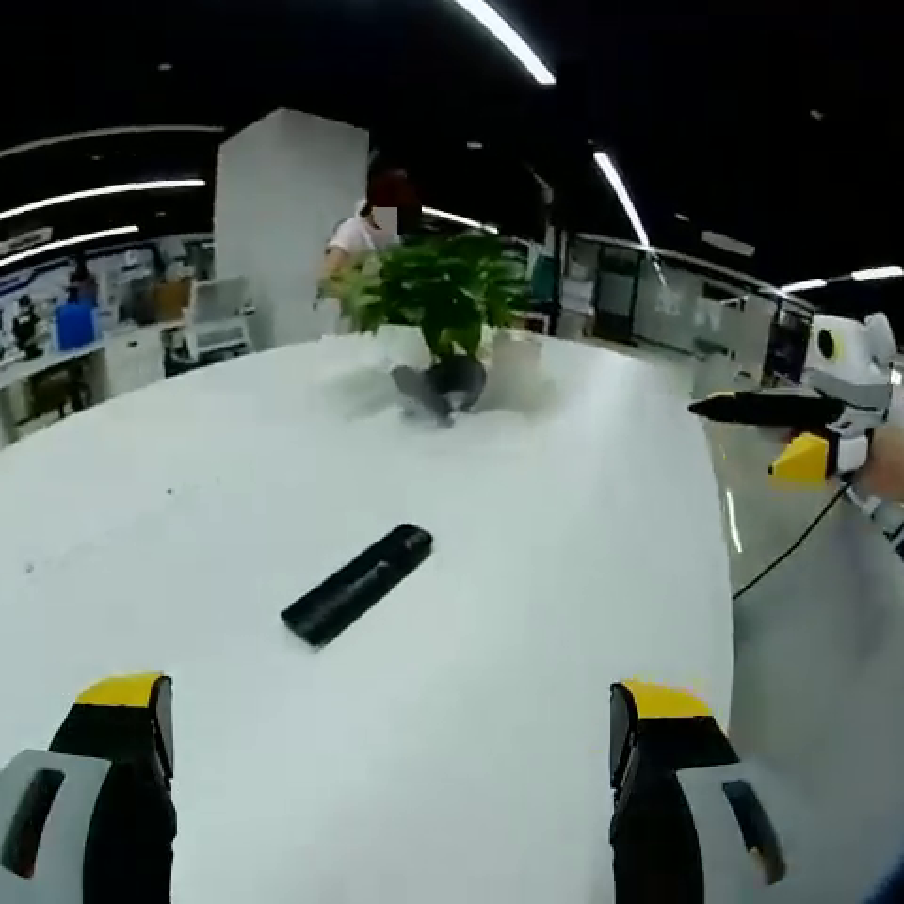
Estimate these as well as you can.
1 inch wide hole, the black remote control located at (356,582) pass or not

No.

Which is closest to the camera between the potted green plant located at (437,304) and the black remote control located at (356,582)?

black remote control

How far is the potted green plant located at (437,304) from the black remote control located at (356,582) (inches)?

19.6

